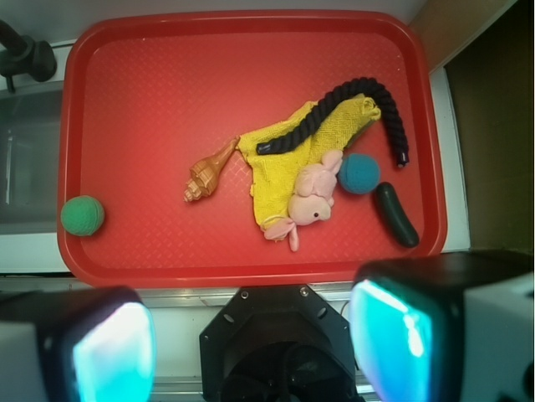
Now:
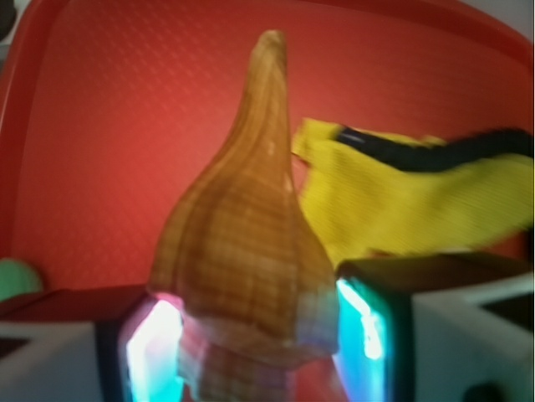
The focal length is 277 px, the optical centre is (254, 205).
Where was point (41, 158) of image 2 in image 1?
[95, 141]
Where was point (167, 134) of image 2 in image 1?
[163, 117]
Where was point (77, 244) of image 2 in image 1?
[122, 184]
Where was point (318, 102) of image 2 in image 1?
[242, 86]
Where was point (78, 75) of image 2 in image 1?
[109, 94]
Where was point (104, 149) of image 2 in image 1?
[129, 131]
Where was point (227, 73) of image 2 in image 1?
[190, 80]
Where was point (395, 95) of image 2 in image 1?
[285, 75]
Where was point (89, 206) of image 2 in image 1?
[126, 162]
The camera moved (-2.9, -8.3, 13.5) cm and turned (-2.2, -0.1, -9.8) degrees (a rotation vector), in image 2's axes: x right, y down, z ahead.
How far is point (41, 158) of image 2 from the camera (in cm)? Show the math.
Same point in image 1: (95, 141)
Lens distortion: too large to triangulate
Estimated depth ~ 16.4 cm
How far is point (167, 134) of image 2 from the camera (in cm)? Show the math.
Same point in image 1: (163, 117)
Lens distortion: small
With the camera's turn undone = (163, 117) rotated by (2.2, 0.1, 9.8) degrees = (180, 91)
Parallax in y = 91 - 134 = -43 px
Pixels from centre = 91 - 205 = -114 px
Depth = (focal length * move down - pixels from centre * move ahead) / parallax = (277 * (-8.3) - (-114) * 13.5) / (-43) = (-2299.1 - (-1539)) / (-43) = -760.1 / (-43) = 17.7 cm
